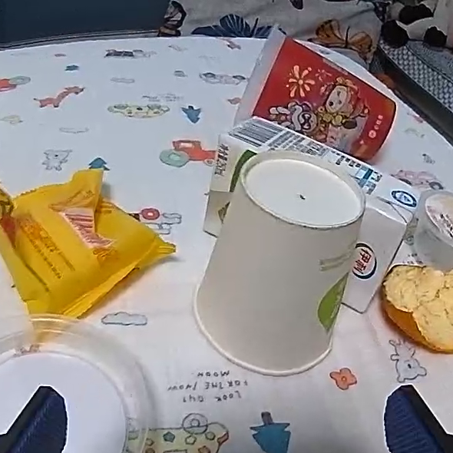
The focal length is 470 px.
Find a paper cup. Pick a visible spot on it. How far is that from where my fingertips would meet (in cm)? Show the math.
Where the fingertips would meet: at (221, 390), depth ~ 13.1 cm
Paper cup: at (272, 286), depth ~ 18.9 cm
Forward = object depth - fingertip depth = 18.9 - 13.1 = 5.8 cm
Right of the fingertips ~ 2.0 cm
Down from the fingertips ~ -2.7 cm
Straight-line distance = sqrt(forward**2 + right**2 + down**2) = sqrt(5.8**2 + 2.0**2 + (-2.7)**2) = 6.7 cm
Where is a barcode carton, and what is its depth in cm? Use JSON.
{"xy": [387, 196], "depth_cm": 22.5}
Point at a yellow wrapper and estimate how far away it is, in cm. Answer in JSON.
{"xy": [67, 245], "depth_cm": 22.2}
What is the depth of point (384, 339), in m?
0.244
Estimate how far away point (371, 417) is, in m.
0.209
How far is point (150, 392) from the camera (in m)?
0.205
